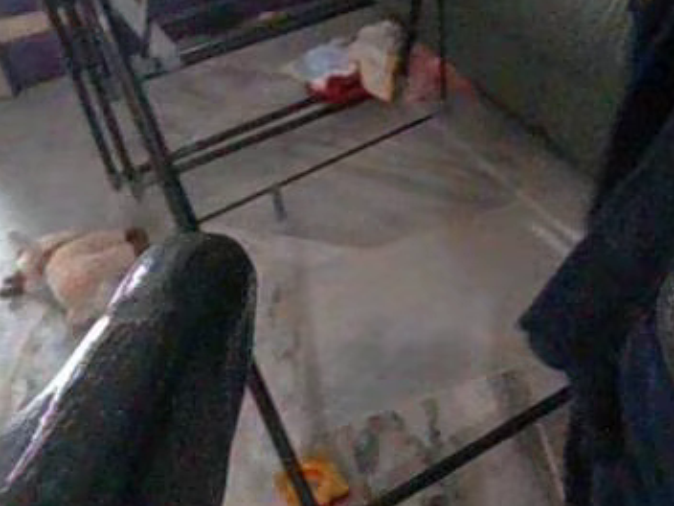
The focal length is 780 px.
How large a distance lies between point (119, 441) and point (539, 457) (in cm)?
89.6

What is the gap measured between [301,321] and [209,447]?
101.6 centimetres

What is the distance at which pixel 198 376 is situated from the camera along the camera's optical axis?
0.076m

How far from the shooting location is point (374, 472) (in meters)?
0.911

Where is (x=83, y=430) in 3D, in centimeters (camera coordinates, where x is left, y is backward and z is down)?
(2.0, -6.4, 1.4)

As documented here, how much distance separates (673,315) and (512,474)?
841mm

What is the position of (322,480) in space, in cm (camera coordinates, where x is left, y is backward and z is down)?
(1.4, -89.2, 25.4)

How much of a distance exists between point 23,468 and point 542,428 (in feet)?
3.012

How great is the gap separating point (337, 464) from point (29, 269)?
587mm

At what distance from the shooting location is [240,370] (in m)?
0.094

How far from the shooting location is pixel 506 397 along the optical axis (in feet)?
3.129

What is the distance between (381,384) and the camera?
996mm

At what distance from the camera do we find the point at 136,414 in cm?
6.6

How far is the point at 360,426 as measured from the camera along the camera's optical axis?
95.7 cm

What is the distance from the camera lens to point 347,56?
144.1 cm

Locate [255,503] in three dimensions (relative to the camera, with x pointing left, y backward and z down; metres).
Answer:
(0.090, -0.914, 0.284)

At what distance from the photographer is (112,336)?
0.074m

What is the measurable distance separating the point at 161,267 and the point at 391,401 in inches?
35.81
